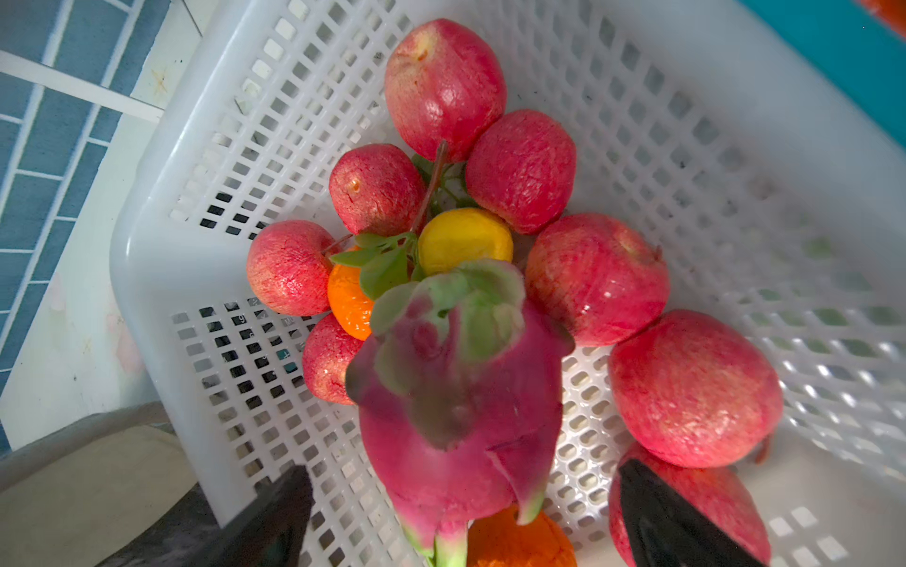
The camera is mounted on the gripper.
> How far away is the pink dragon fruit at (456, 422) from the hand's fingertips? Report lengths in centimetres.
about 1.5 cm
